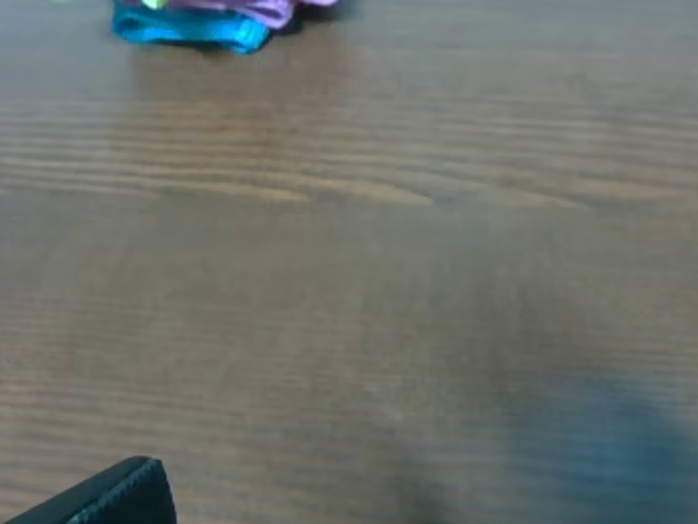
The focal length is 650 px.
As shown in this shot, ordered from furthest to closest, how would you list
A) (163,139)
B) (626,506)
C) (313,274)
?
(163,139) > (313,274) > (626,506)

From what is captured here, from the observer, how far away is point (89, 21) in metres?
0.484

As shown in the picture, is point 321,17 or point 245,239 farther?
point 321,17

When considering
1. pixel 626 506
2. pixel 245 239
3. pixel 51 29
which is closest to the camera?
pixel 626 506

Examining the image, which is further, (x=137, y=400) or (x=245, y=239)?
(x=245, y=239)

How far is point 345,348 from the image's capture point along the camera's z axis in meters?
0.266

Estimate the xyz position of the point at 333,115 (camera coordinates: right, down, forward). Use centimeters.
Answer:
(-0.7, -8.2, 37.4)

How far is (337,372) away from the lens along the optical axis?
0.849ft

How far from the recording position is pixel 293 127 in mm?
370

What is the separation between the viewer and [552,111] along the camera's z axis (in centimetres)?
35.0

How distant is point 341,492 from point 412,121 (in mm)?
210

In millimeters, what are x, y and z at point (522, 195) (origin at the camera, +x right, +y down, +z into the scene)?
(85, -32, 309)

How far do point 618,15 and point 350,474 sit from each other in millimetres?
349

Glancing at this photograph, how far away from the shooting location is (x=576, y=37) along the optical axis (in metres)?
0.398

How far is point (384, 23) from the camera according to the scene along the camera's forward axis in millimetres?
436

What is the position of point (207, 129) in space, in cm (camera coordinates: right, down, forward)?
(-7.6, -7.3, 38.0)

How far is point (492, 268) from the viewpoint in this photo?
28.2 cm

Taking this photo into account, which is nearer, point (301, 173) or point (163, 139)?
point (301, 173)

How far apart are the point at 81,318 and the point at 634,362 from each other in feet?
0.755

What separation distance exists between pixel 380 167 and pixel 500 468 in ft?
0.563

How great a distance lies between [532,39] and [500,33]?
22 millimetres

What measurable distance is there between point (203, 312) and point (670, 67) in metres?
0.297

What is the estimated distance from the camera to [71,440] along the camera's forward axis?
0.847 feet
